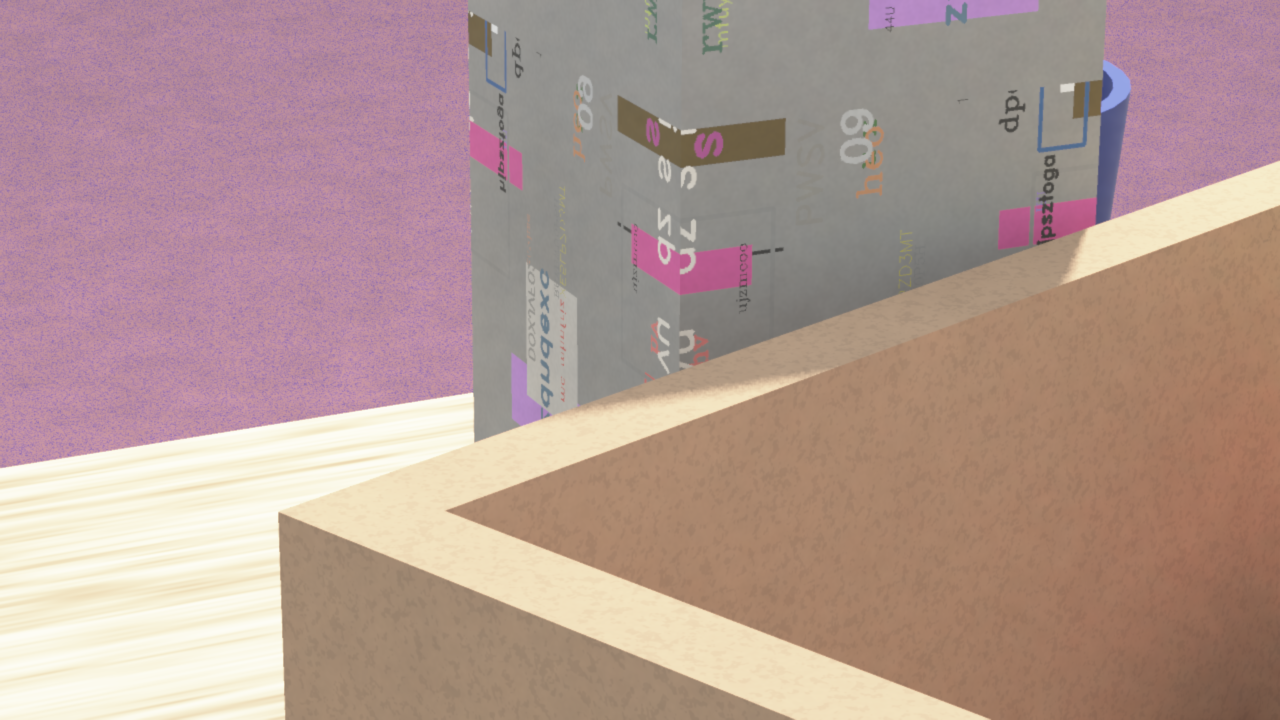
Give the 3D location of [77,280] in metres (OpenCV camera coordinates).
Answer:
(-0.529, -0.075, 3.140)

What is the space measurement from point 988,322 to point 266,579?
0.25 meters

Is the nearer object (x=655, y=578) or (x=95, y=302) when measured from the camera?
(x=655, y=578)

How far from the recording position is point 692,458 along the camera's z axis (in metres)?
0.40

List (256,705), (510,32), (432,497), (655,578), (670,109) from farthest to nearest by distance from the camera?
(256,705)
(510,32)
(670,109)
(655,578)
(432,497)

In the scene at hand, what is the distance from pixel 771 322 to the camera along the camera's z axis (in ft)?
1.51

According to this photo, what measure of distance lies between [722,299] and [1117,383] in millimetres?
56

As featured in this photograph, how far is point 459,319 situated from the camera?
3.04 m

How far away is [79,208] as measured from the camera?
336.1cm

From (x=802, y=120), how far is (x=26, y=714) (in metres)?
0.22

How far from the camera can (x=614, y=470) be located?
1.266 feet

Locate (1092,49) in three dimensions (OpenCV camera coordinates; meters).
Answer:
(0.064, -0.044, 0.469)

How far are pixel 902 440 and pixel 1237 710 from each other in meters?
0.10

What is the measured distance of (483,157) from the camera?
0.51 m

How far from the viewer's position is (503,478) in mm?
376

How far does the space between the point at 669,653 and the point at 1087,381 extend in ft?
0.45

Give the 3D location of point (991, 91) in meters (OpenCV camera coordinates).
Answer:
(0.049, -0.037, 0.464)

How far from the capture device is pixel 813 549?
417 mm

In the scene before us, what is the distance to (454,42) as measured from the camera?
4.02 metres

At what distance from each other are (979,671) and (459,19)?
3718 millimetres

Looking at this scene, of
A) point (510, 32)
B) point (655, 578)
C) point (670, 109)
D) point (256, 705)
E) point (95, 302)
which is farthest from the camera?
point (95, 302)

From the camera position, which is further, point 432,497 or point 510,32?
point 510,32
